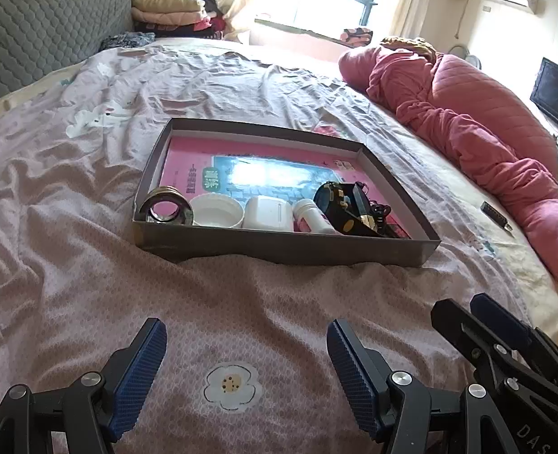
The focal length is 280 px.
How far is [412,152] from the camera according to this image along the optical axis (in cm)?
63.3

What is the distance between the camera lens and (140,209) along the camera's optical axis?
0.197 metres

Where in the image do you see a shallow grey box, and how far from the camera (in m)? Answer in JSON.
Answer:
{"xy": [285, 251], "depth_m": 0.229}

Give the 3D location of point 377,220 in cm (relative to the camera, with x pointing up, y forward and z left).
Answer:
(0.8, 28.6, -10.7)

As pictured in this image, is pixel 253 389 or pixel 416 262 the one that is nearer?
pixel 253 389

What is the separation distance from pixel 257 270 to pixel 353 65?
3.795 feet

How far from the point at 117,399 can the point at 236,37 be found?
8.888 ft

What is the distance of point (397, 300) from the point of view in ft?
0.795

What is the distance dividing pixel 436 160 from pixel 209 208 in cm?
69.0

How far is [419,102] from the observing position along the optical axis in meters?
0.809

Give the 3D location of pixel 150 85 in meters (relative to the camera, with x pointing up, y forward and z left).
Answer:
(0.323, 0.515, 0.276)

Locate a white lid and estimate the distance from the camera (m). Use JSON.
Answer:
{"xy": [217, 209], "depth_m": 0.239}

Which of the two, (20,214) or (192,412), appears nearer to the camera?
(192,412)

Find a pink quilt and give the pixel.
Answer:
[479,133]

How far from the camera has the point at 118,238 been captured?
19.7 centimetres

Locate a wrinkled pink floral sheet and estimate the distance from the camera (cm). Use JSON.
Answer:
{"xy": [28, 233], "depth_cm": 17.8}

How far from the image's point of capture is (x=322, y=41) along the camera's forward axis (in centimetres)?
249.9

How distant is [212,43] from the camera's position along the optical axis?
1.319 meters

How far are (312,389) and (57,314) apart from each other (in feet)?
0.595

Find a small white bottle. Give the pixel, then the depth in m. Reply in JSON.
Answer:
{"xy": [309, 215], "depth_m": 0.248}

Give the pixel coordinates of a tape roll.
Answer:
[166, 210]

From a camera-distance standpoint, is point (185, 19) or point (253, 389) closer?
point (253, 389)

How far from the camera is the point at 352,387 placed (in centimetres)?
8.2
